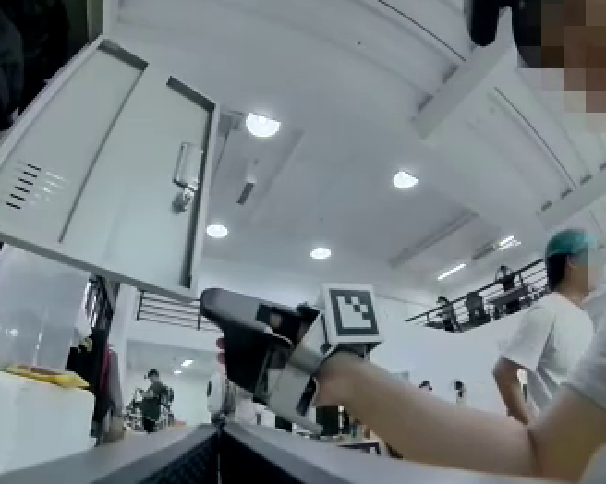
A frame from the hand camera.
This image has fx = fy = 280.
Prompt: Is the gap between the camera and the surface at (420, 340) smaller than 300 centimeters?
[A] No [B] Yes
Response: A

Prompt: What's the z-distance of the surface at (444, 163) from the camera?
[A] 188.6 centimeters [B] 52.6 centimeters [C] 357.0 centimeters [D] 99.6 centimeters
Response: A

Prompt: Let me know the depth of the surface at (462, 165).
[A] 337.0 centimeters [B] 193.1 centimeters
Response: B

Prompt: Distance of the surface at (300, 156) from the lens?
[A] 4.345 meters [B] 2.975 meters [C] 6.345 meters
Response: A

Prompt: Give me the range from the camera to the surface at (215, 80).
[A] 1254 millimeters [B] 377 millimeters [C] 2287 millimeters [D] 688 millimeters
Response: A

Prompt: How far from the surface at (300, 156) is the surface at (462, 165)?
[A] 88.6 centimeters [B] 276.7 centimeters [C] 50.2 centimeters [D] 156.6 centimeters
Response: B

